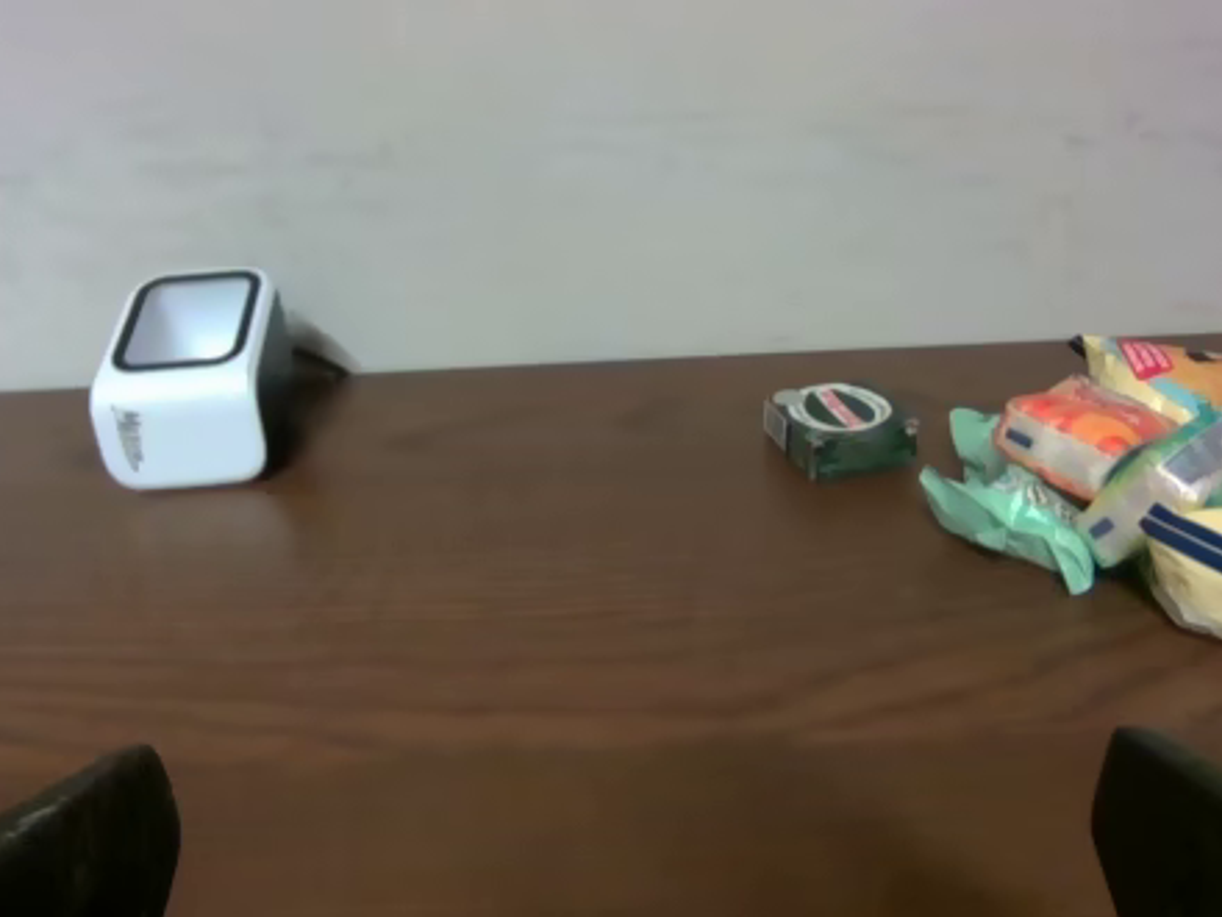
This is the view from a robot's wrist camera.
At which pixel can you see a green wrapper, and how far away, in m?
(x=1003, y=521), 0.405 meters
